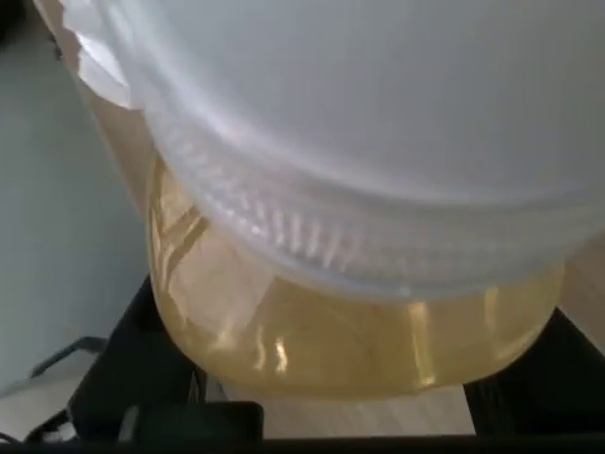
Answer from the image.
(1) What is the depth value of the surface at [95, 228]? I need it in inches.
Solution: 51.3 inches.
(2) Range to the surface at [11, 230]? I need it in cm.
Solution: 130.5 centimetres.
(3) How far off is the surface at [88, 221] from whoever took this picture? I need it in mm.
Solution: 1316 millimetres.
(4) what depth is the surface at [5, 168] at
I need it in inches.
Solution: 56.4 inches.
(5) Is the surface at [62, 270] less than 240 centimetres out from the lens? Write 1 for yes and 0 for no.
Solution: 1
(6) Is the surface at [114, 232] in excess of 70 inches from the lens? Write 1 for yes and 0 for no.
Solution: 0
